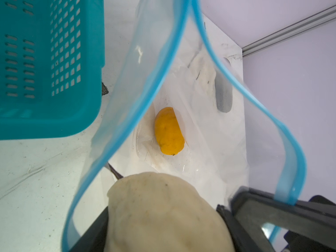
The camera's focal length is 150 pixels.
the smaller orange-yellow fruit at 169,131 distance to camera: 267 mm
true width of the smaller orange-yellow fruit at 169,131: 49 mm
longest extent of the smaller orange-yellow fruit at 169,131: 83 mm
